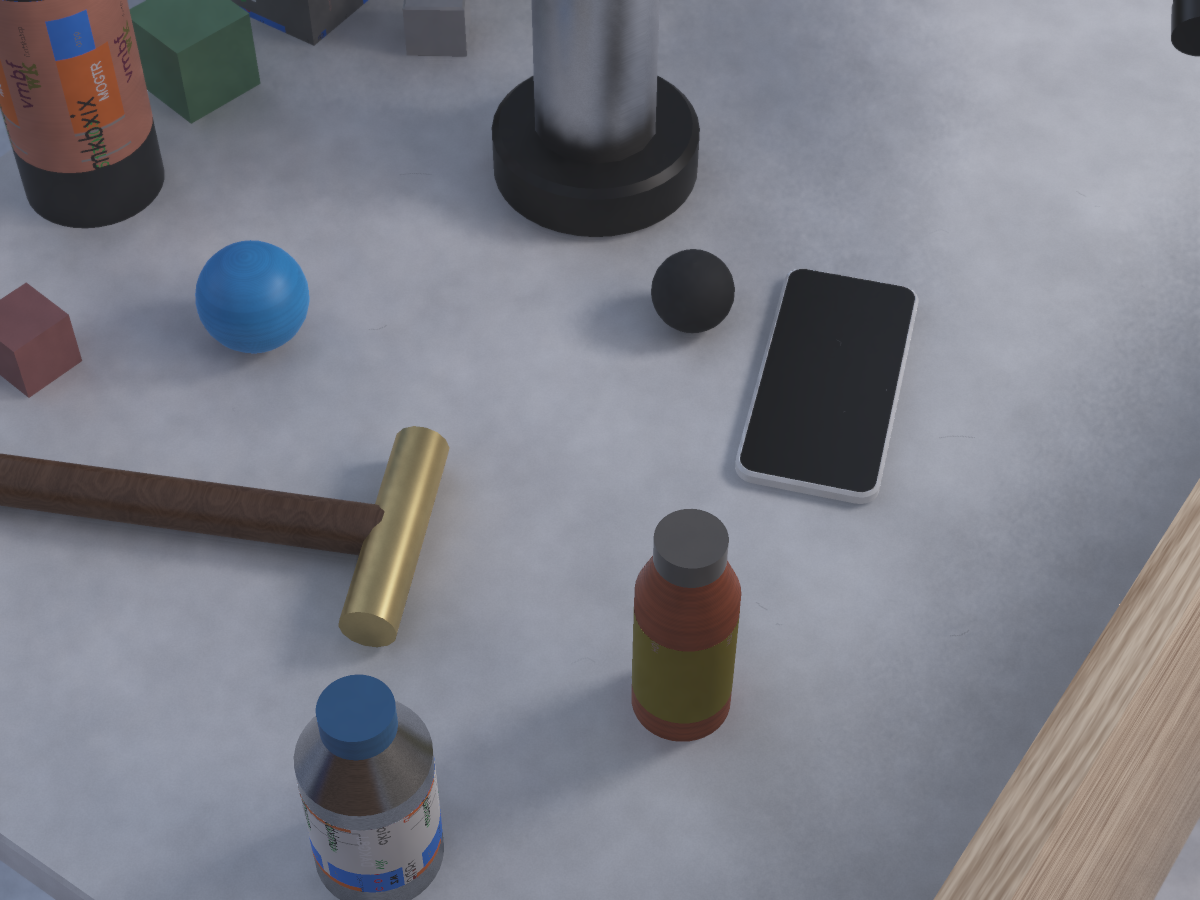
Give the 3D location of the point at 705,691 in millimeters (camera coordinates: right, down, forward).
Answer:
(45, 102, 836)

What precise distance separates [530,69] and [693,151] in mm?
144

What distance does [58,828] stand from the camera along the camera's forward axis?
0.835 meters

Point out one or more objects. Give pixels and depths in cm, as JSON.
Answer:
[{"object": "block", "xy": [195, 53], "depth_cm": 109.6}]

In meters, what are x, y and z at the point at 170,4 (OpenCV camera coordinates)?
(-0.242, -0.251, 1.114)

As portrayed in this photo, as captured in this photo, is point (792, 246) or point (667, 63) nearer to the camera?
point (792, 246)

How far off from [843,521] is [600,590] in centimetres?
12.3

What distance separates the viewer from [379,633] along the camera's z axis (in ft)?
2.905

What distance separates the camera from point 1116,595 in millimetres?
915

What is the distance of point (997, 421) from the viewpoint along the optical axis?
3.225ft

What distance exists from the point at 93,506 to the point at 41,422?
0.263ft

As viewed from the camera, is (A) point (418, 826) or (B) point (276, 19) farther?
(B) point (276, 19)

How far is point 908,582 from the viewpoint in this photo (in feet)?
3.016

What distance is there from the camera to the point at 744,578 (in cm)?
92.0

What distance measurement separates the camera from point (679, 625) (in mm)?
799

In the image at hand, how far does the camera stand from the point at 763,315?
1029 millimetres

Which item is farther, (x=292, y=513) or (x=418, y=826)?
(x=292, y=513)

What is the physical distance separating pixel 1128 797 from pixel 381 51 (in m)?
0.606
